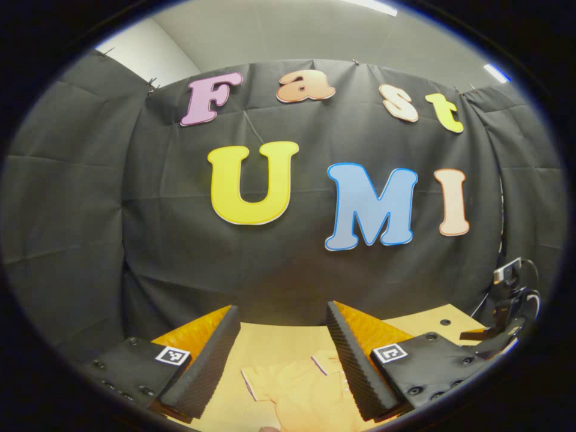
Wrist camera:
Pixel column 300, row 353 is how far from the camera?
46.6 cm
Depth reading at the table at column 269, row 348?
49.4 cm
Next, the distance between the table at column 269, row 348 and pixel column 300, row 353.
10.7 cm
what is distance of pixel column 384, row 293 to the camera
62.6 cm
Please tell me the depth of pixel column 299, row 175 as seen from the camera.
64.9 cm
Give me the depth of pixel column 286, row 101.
65.5 cm
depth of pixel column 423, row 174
60.4 cm
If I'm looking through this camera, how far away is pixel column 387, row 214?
62.3 cm
